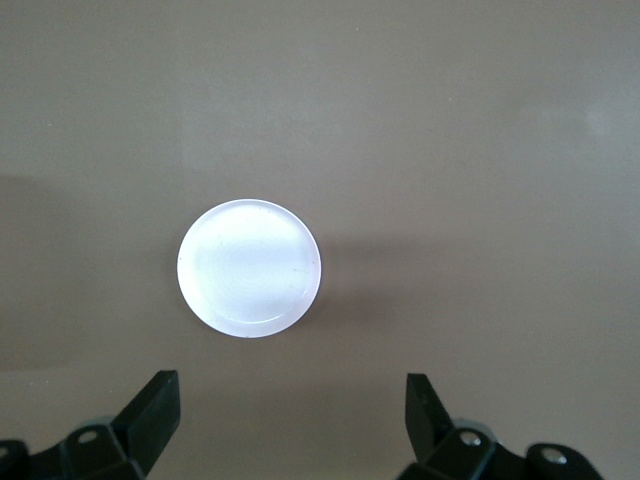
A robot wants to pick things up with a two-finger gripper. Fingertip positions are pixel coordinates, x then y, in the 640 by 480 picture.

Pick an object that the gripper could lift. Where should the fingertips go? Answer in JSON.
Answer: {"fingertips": [[255, 347], [258, 306]]}

